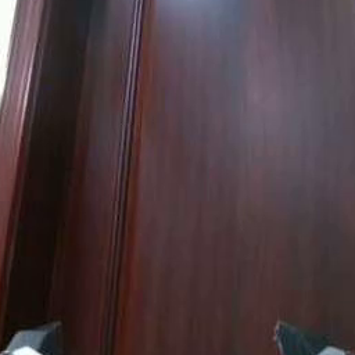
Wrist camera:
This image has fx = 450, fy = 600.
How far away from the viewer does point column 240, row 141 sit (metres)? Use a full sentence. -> Point column 240, row 141 sits 0.674 metres from the camera.
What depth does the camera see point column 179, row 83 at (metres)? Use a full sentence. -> Point column 179, row 83 appears at a camera distance of 0.757 metres.
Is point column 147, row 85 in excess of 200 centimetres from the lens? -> no
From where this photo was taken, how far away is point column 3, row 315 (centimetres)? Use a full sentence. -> The camera sees point column 3, row 315 at a depth of 65.0 centimetres.
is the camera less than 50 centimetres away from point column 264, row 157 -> no
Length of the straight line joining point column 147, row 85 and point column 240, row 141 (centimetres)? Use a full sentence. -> The distance from point column 147, row 85 to point column 240, row 141 is 20.0 centimetres.
